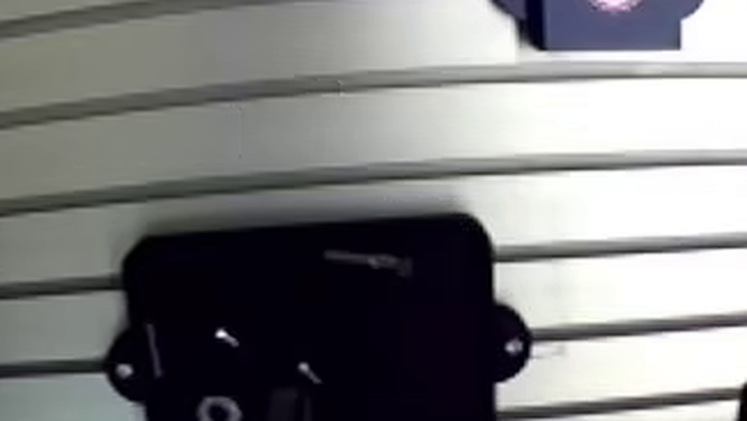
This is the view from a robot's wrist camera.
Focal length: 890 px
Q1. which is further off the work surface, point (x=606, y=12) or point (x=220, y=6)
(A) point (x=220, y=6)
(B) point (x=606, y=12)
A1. B

